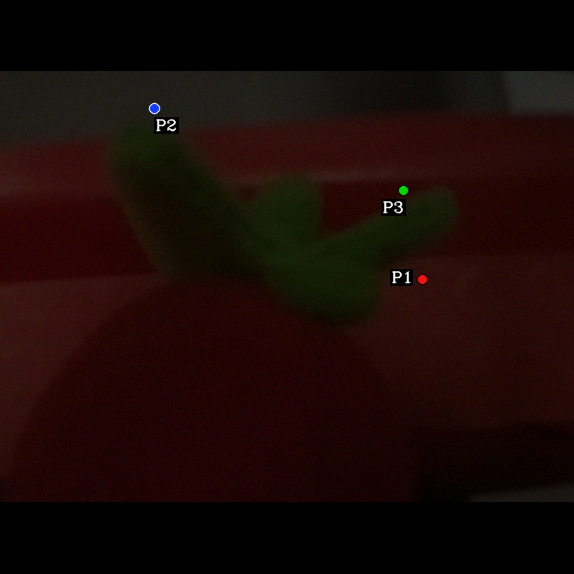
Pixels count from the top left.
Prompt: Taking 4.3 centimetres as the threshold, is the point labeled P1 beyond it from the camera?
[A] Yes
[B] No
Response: [A] Yes

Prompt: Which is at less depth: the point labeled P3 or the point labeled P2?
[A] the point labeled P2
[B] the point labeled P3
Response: [B] the point labeled P3

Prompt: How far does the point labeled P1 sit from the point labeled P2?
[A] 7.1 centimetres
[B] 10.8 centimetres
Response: [B] 10.8 centimetres

